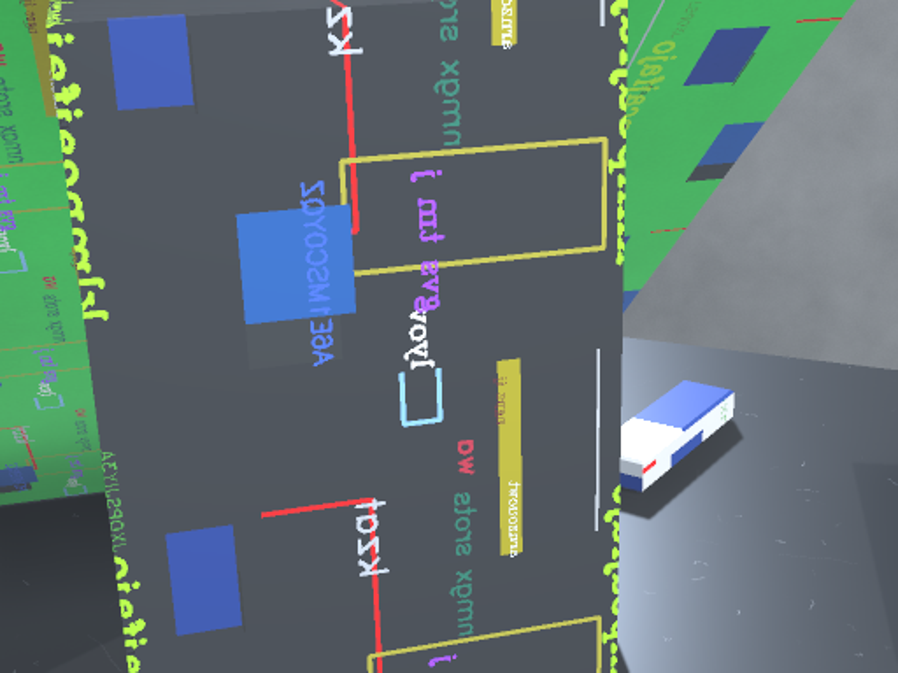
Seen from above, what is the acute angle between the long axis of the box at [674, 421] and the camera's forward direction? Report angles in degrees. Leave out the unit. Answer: 36
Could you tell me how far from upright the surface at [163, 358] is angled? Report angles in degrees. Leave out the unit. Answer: 0
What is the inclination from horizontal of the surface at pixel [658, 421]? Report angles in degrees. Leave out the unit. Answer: 0
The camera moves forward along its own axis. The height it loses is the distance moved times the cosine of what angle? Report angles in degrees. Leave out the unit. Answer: 70
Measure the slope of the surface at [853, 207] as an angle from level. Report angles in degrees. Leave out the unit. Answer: 90
